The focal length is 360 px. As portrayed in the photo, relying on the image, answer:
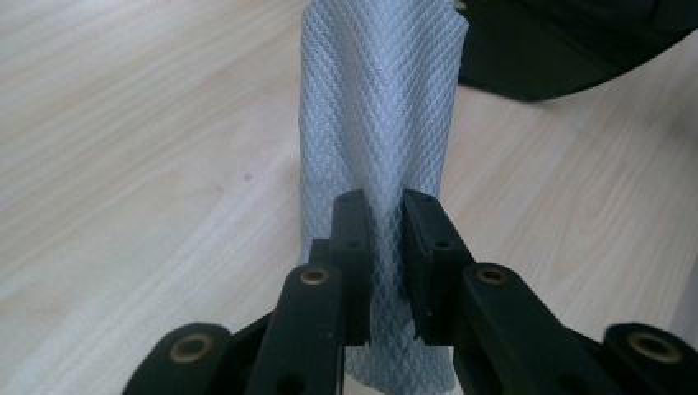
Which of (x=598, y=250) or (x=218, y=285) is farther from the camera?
(x=598, y=250)

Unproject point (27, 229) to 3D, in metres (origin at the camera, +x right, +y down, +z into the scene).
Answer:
(-0.143, 0.014, 0.157)

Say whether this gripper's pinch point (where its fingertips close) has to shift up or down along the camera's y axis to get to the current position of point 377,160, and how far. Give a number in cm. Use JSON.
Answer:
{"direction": "up", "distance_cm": 1.8}

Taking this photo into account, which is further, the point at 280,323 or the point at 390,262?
the point at 390,262

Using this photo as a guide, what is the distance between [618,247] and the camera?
0.730 feet

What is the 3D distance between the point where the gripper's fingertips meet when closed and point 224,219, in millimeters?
95

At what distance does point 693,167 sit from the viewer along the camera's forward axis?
0.26 m

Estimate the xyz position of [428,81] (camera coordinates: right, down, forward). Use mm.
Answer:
(25, -37, 114)

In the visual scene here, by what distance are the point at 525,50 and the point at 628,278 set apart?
0.15 metres

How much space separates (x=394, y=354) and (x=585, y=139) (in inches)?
9.13

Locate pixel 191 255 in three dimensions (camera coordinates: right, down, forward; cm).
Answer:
(-7.4, 2.7, 16.8)

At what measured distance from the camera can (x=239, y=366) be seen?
0.06 m

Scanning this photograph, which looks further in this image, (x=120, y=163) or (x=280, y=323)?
(x=120, y=163)

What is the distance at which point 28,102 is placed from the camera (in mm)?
174

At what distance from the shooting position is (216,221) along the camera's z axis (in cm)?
17.6

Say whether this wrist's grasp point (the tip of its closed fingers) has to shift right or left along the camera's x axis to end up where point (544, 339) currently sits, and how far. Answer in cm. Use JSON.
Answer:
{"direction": "right", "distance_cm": 1.9}

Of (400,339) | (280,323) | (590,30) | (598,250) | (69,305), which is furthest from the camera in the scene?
(598,250)

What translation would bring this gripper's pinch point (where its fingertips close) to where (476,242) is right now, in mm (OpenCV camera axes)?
(63, 18, 89)

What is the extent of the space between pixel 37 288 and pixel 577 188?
295mm

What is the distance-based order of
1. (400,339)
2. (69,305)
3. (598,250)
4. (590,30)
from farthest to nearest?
1. (598,250)
2. (590,30)
3. (69,305)
4. (400,339)

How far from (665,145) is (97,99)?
37.0 cm

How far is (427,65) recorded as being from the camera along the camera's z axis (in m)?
0.11

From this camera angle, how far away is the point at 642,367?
0.05 m

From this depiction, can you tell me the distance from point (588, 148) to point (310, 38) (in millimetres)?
216

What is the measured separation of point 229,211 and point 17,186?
0.307ft

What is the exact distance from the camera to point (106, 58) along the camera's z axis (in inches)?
7.48

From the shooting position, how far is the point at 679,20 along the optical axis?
176 mm
